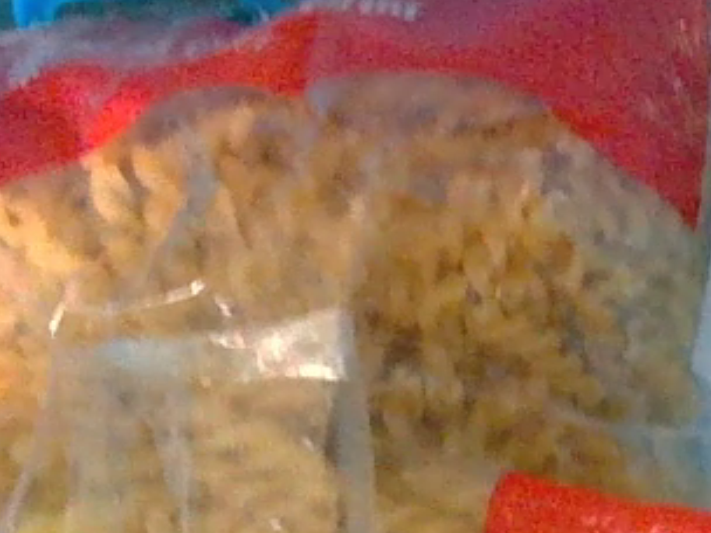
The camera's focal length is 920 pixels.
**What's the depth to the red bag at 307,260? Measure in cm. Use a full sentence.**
The red bag at 307,260 sits 13.2 centimeters from the camera.

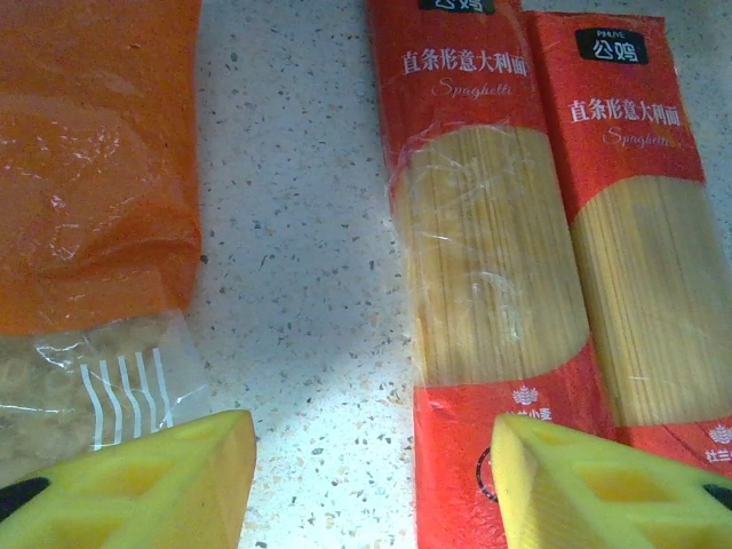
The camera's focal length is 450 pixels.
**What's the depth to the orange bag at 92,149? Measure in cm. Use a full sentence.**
The orange bag at 92,149 sits 15.5 centimeters from the camera.

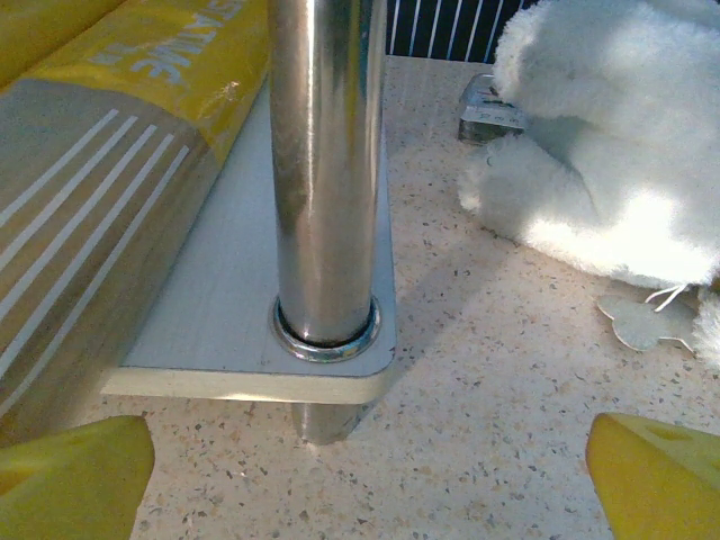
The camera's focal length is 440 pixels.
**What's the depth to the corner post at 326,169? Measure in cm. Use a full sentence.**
The corner post at 326,169 sits 8.2 centimeters from the camera.

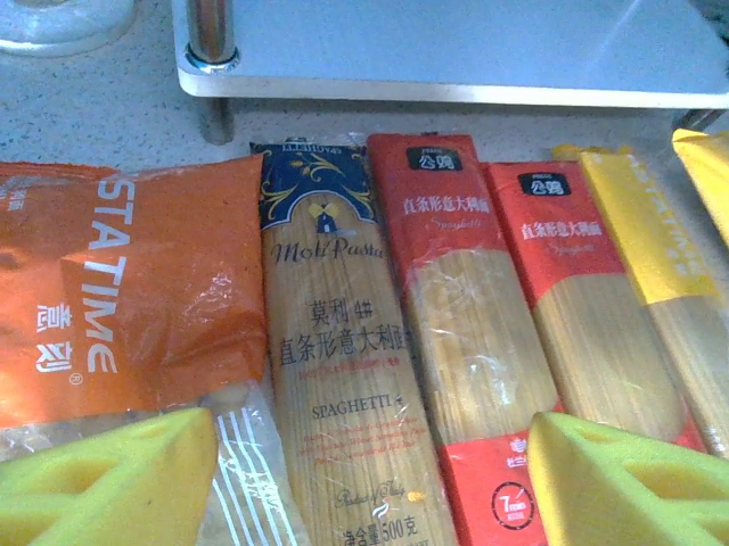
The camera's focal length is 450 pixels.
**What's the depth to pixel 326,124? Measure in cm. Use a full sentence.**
Pixel 326,124 sits 34.3 centimeters from the camera.

